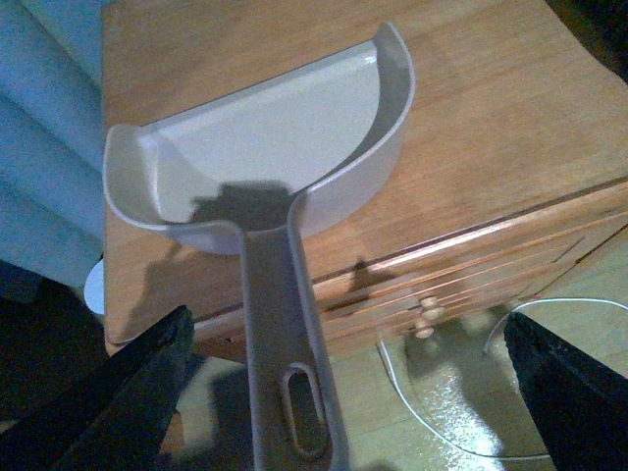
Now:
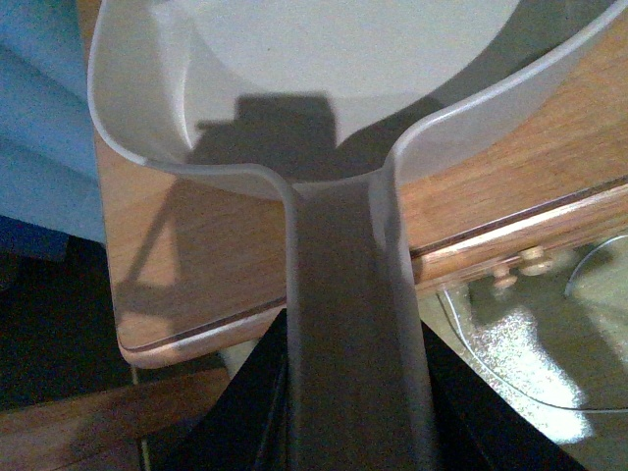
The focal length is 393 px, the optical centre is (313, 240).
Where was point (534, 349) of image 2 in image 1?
[459, 402]
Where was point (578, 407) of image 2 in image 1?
[496, 455]
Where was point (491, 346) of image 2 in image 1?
[423, 397]
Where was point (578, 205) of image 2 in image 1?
[409, 257]
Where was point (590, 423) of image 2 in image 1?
[505, 469]
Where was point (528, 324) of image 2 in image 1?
[454, 378]
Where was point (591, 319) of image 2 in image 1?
[505, 373]
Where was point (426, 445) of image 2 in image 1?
on the gripper
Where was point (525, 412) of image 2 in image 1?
[451, 459]
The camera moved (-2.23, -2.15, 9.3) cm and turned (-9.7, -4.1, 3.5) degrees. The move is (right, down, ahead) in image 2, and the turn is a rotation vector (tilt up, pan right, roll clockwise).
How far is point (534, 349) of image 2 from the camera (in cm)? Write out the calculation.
Same point in image 1: (459, 402)
Lens distortion: small
Corrected for the turn = (459, 402) rotated by (9.7, 4.1, -3.5) degrees = (491, 323)
Disparity in x = 491 - 534 = -43 px
Pixels from centre = 491 - 313 = 178 px
Depth = (focal length × move right - pixels from centre × move ahead) / disparity = (393 × (-2.23) - 178 × 9.3) / (-43) = (-876.39 - 1655.4) / (-43) = -2531.79 / (-43) = 58.9 cm
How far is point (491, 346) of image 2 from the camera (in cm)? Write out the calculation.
Same point in image 1: (423, 397)
Lens distortion: small
Corrected for the turn = (423, 397) rotated by (9.7, 4.1, -3.5) degrees = (455, 319)
Disparity in x = 455 - 491 = -36 px
Pixels from centre = 455 - 313 = 142 px
Depth = (focal length × move right - pixels from centre × move ahead) / disparity = (393 × (-2.23) - 142 × 9.3) / (-36) = (-876.39 - 1320.6) / (-36) = -2196.99 / (-36) = 61.0 cm
